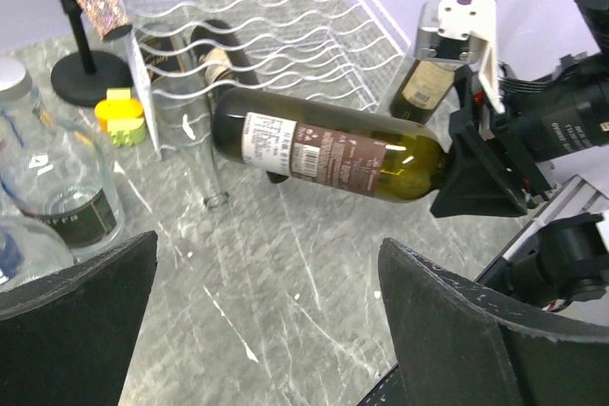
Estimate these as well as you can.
To tow the silver cap seen at (3,80) further from the centre of the photo, which side of it should the rope be tied to, right or left?
left
Nudging the silver cap seen at (3,80) so it sits nearer the image's vertical centre line means moving it which way, left or right?
right
